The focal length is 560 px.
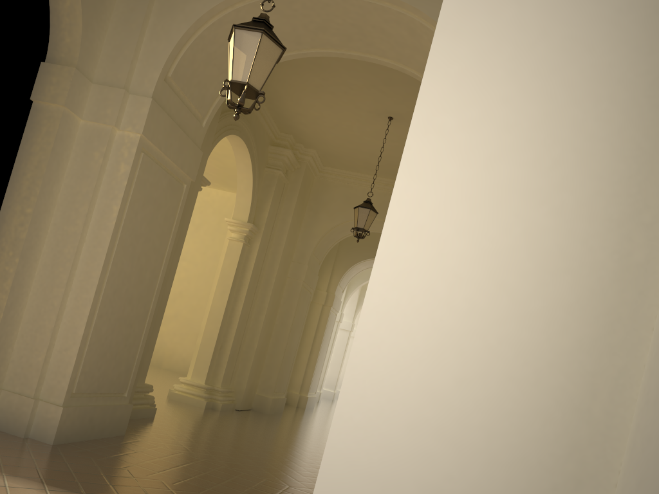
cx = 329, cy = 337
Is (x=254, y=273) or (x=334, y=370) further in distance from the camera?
(x=334, y=370)

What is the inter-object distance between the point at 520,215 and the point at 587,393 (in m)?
0.37

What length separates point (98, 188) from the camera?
20.8ft

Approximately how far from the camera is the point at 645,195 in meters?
1.09

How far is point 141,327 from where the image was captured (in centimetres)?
741

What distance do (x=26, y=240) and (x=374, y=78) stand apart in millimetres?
6440

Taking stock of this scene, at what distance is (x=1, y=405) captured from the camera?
617 centimetres

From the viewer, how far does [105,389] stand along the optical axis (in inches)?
274

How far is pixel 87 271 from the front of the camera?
6.30 m

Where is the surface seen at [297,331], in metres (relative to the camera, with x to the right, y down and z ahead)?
(-0.89, -0.14, 15.40)

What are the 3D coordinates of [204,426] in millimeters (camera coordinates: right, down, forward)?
(-2226, 1589, 10025)

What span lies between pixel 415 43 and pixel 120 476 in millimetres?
5800

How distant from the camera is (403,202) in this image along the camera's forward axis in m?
1.17

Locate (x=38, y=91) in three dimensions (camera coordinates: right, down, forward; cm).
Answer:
(-315, -266, 611)

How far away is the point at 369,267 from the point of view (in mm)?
20201

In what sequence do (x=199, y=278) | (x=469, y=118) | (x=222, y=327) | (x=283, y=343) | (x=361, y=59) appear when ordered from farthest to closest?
(x=199, y=278), (x=283, y=343), (x=222, y=327), (x=361, y=59), (x=469, y=118)

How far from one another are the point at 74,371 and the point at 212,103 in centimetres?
400

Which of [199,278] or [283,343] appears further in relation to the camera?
[199,278]

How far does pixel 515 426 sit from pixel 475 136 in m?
0.59

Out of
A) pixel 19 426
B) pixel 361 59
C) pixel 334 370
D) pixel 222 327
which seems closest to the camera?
pixel 19 426

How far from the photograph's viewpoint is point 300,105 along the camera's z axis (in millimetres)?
11497

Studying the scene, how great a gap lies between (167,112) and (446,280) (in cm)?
655
